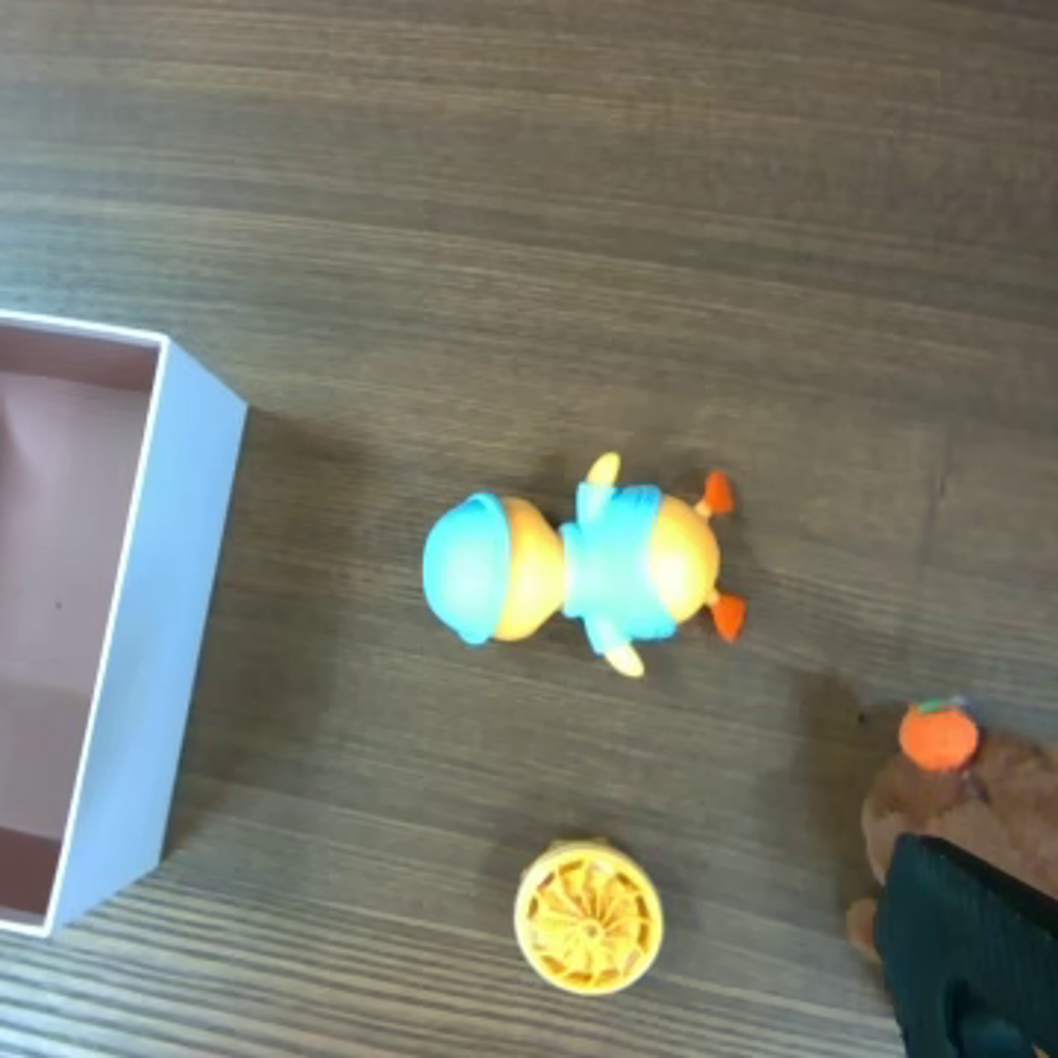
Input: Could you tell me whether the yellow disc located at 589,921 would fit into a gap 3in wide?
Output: Yes
